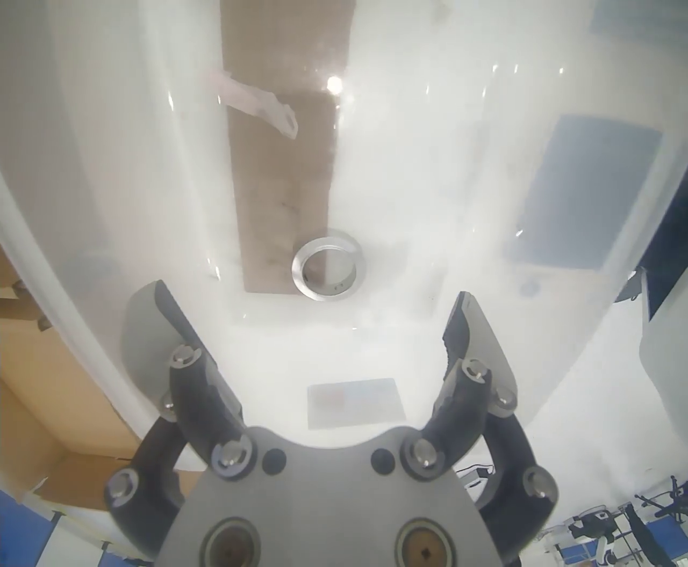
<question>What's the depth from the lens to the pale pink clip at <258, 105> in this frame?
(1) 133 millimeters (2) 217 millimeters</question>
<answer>1</answer>
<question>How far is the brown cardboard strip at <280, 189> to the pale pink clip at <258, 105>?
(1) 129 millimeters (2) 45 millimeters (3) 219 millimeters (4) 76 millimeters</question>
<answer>2</answer>
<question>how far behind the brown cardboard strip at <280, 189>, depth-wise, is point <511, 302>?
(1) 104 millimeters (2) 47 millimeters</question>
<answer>2</answer>
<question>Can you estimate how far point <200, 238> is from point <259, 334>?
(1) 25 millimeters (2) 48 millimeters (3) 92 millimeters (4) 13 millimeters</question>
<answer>3</answer>
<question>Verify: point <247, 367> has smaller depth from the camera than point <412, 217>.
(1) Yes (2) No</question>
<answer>2</answer>
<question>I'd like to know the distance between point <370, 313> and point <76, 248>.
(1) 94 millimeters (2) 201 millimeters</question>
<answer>2</answer>
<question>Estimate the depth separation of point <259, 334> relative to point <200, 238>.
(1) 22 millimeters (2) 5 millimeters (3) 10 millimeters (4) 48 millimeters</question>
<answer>4</answer>
